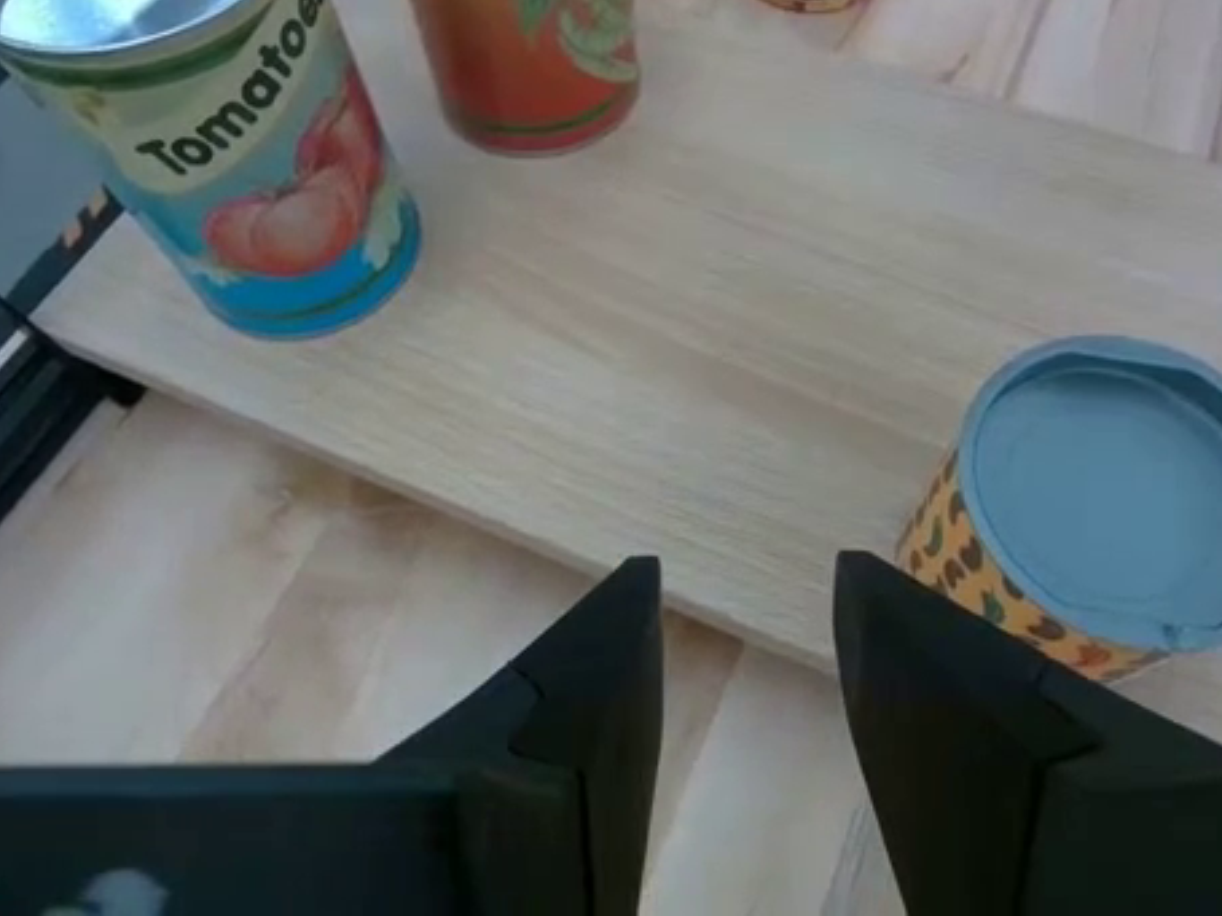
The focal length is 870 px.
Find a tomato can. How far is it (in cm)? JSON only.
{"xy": [525, 12], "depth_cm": 24.3}
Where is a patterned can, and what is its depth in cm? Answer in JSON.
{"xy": [1107, 527], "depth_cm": 16.6}
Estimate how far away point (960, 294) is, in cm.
25.1
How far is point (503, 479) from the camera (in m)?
0.227
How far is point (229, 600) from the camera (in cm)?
25.9
